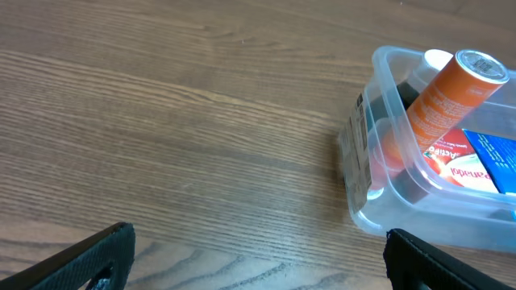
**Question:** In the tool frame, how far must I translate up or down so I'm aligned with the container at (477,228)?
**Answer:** Down by 73 millimetres

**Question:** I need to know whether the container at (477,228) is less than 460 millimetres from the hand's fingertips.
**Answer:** Yes

